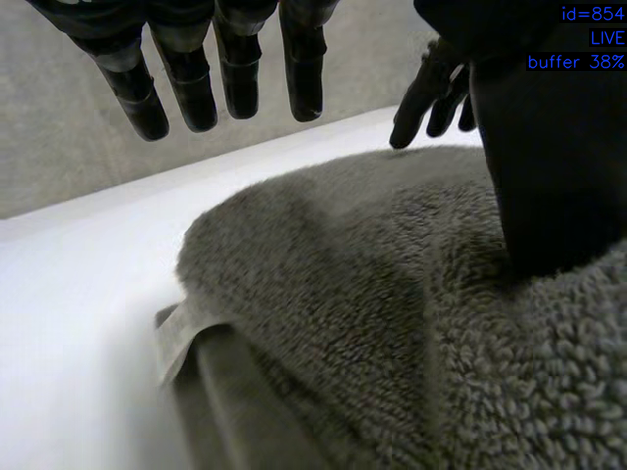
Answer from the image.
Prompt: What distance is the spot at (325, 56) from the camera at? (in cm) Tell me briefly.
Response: 74.0 cm or so.

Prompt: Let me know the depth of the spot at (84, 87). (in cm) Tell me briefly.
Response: I'd say 55.2 cm.

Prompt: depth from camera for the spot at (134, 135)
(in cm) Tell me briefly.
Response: Depth: 60.3 cm.

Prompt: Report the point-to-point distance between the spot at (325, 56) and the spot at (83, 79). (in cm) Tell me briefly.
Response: Somewhere around 42.1 cm.

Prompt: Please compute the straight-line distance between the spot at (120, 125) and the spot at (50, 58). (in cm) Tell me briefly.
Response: The distance is about 11.7 cm.

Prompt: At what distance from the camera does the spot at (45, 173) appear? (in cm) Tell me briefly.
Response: That's 55.5 cm.

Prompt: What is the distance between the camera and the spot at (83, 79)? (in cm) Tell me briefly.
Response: I'd estimate 54.9 cm.

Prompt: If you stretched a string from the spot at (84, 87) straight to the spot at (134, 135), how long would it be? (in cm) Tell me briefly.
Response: I get 9.1 cm.

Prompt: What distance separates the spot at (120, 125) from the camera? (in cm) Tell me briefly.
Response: I'd estimate 58.9 cm.

